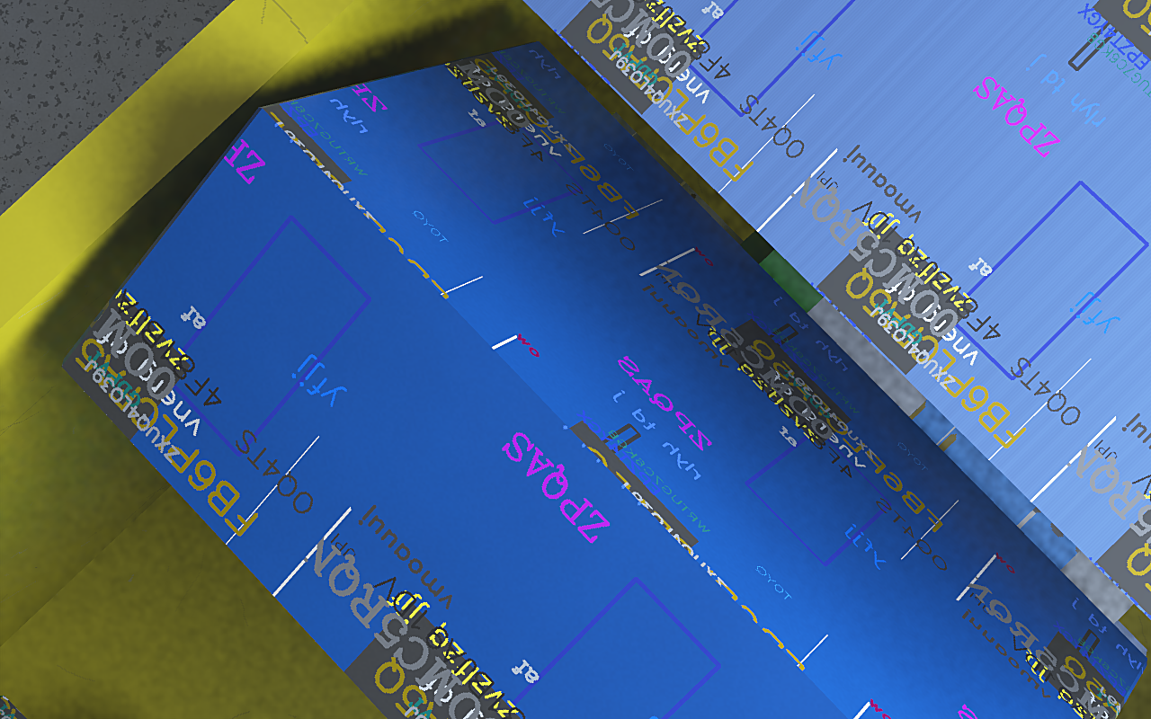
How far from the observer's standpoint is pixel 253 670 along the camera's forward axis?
59.9cm

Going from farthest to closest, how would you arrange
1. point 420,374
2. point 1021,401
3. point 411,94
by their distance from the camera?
point 411,94 → point 420,374 → point 1021,401

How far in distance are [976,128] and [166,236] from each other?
12.6 centimetres

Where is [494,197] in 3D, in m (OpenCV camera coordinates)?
(-0.013, -0.027, 0.401)

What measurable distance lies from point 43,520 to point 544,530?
0.632 ft

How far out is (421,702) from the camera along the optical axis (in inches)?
15.07

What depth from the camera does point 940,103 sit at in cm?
35.0

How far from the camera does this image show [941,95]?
350mm

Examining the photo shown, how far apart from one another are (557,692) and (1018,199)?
4.00 inches

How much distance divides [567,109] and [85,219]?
0.319 feet

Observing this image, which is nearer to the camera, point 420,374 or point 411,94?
point 420,374

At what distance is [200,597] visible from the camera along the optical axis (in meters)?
0.60

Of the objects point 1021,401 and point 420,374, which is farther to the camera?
point 420,374

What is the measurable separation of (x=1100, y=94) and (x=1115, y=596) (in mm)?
146

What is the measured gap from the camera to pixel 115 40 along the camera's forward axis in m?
0.62

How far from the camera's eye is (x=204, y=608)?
1.972ft

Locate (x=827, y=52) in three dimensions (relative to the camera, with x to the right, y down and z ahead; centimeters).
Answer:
(3.6, -4.4, 35.5)

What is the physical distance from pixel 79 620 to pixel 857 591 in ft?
0.90

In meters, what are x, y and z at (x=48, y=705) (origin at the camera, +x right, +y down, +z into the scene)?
(-0.129, 0.085, 0.598)

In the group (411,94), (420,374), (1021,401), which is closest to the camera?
(1021,401)

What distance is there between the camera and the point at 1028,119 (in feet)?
1.14

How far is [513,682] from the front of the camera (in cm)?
37.5
